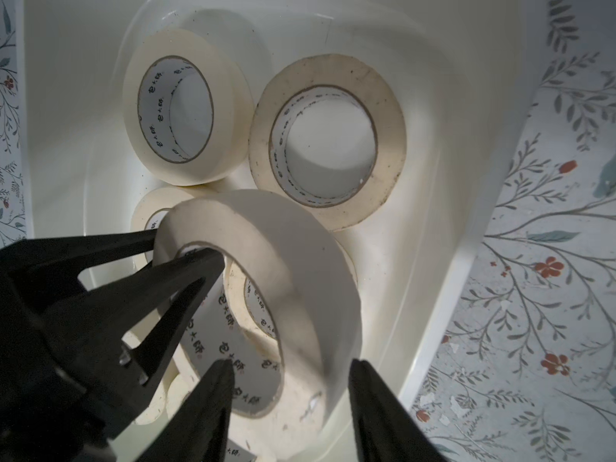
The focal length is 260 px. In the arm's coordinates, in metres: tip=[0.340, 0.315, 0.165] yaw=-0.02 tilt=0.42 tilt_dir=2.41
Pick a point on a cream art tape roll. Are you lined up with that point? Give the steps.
Cream art tape roll: pixel (188, 104)
Going straight down, the gripper lands at: (300, 366)
Error right in the picture ≈ -0.160 m
Error up in the picture ≈ 0.128 m
Picture right, in the arm's axes = (cos(yaw), sin(yaw)) = (cos(-0.02), sin(-0.02)) = (1.000, -0.020)
Picture up, in the arm's axes = (-sin(yaw), cos(yaw)) = (0.020, 1.000)
Move = error right × picture right + error up × picture up = -0.160 × (1.000, -0.020) + 0.128 × (0.020, 1.000) = (-0.157, 0.131) m
Goal = tip + move = (0.340, 0.315) + (-0.157, 0.131) = (0.183, 0.446) m
Distance to move = √((-0.157)² + 0.131²) = 0.204 m
Lined up (within 0.02 m)? 0.204 ≥ 0.02, so no
